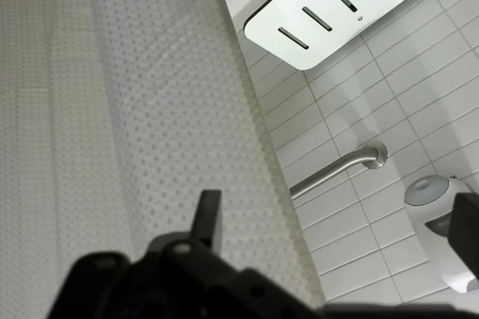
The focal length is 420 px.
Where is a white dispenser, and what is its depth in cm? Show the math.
Pixel: (437, 235)
Opposite edges: (436, 174), (446, 283)
Size in the image = √((446 - 436)² + (283 - 174)²) = 109 px
Real size ≈ 25.3 cm
Distance = focal length · real size / size in the image = 420 · 25.3 / 109 = 97.5 cm
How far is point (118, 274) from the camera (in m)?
0.101
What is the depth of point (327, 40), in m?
1.307
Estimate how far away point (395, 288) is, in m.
1.135
